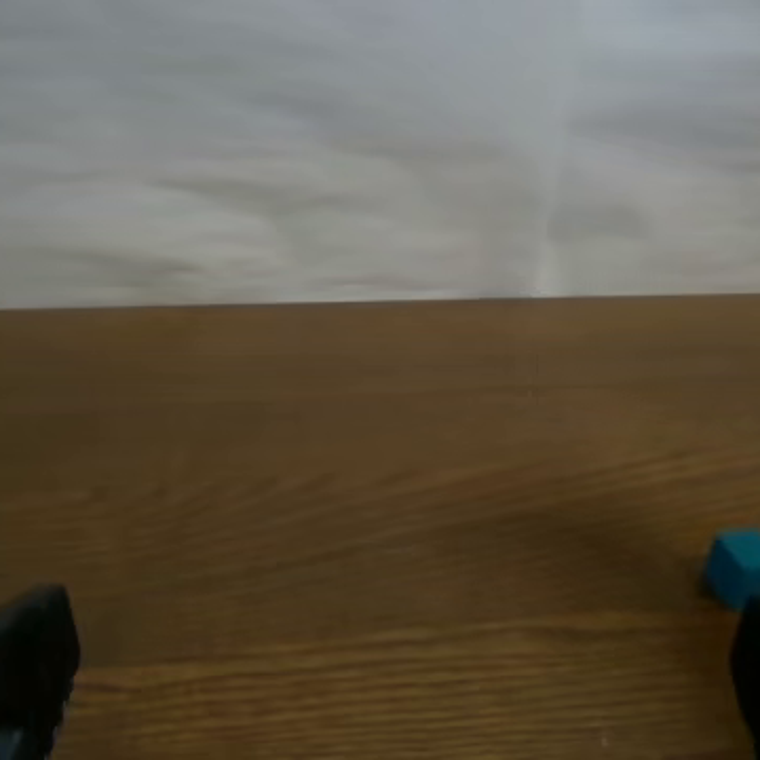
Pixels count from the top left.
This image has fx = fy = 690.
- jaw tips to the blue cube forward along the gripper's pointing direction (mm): 194
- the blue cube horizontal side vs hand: right
